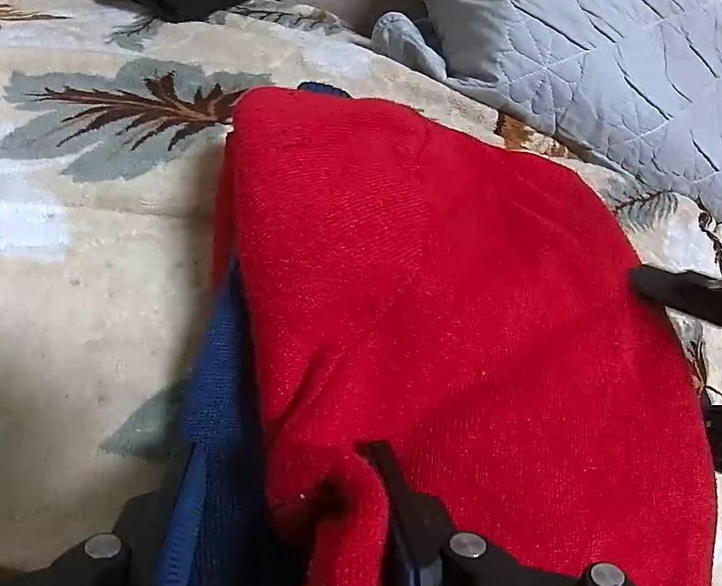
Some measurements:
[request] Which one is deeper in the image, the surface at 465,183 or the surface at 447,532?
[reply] the surface at 465,183
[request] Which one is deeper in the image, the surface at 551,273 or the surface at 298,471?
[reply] the surface at 551,273
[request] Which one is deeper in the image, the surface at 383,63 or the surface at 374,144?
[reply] the surface at 383,63
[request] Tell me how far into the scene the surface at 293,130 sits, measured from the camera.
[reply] 15.6 centimetres
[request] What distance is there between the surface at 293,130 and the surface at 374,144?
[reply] 3.0 centimetres
